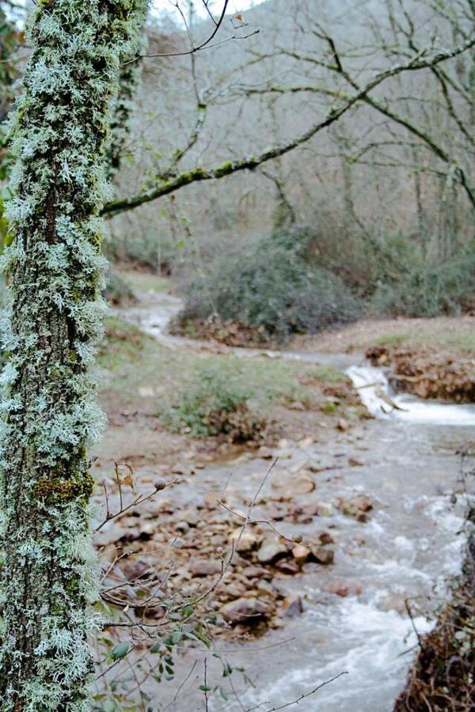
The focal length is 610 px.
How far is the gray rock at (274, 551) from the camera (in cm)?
450.8
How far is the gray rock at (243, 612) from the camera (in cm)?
381.4
